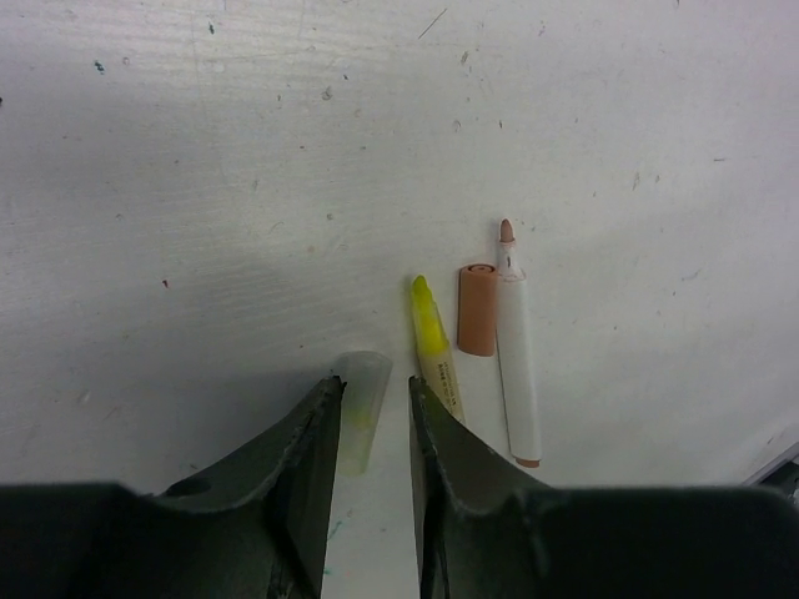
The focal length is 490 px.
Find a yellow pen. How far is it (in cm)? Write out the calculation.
Position in the image: (433, 350)
Opposite edges: (415, 353), (450, 346)
Size in the image = √((450 - 415)² + (353 - 346)²) = 36 px
Actual size ≈ 1.2 cm
Distance from the camera = focal length · actual size / size in the image = 490 · 1.2 / 36 = 16.3 cm
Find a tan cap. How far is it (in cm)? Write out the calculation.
Position in the image: (477, 308)
Opposite edges: (476, 354), (479, 263)
Size in the image = √((479 - 476)² + (354 - 263)²) = 91 px
Actual size ≈ 3.2 cm
Distance from the camera = focal length · actual size / size in the image = 490 · 3.2 / 91 = 17.2 cm
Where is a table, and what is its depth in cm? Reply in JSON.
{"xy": [187, 150], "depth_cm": 10.9}
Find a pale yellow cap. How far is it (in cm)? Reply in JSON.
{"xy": [363, 412], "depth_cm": 16.0}
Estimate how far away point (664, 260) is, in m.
0.230
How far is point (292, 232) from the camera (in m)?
0.128
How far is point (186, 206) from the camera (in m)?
0.113
